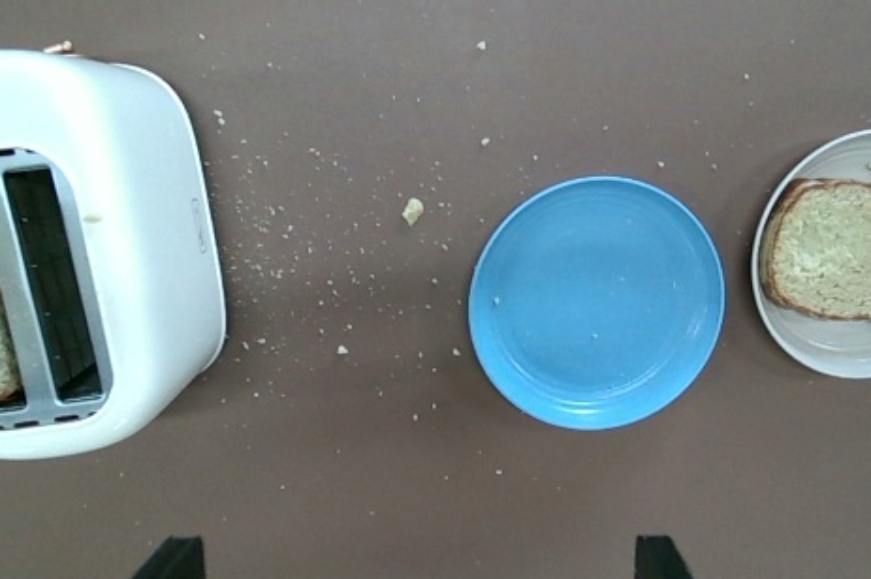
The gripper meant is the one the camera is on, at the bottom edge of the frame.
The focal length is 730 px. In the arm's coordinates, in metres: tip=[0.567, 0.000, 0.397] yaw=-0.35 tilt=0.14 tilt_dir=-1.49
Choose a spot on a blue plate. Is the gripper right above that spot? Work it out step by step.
Blue plate: pixel (599, 288)
Where the gripper would land: (422, 244)
Gap right in the image ≈ 0.136 m
Gap up in the image ≈ -0.039 m
Image right, in the arm's axes = (cos(yaw), sin(yaw)) = (cos(-0.35), sin(-0.35)) = (0.939, -0.343)
Image up, in the arm's axes = (-sin(yaw), cos(yaw)) = (0.343, 0.939)
Move = gap right × image right + gap up × image up = 0.136 × (0.939, -0.343) + (-0.039) × (0.343, 0.939) = (0.114, -0.083) m
Target = tip + move = (0.567, 0.000) + (0.114, -0.083) = (0.681, -0.083) m
Distance to move = √(0.114² + (-0.083)²) = 0.141 m
Lined up (within 0.02 m)? 0.141 ≥ 0.02, so no
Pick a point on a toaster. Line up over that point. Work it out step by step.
Toaster: pixel (72, 151)
Where the gripper would land: (422, 244)
Gap right in the image ≈ -0.178 m
Gap up in the image ≈ 0.084 m
Image right, in the arm's axes = (cos(yaw), sin(yaw)) = (cos(-0.35), sin(-0.35)) = (0.939, -0.343)
Image up, in the arm's axes = (-sin(yaw), cos(yaw)) = (0.343, 0.939)
Move = gap right × image right + gap up × image up = -0.178 × (0.939, -0.343) + 0.084 × (0.343, 0.939) = (-0.138, 0.140) m
Target = tip + move = (0.567, 0.000) + (-0.138, 0.140) = (0.429, 0.140) m
Distance to move = √((-0.138)² + 0.140²) = 0.197 m
Lined up already (within 0.02 m)? 0.197 ≥ 0.02, so no
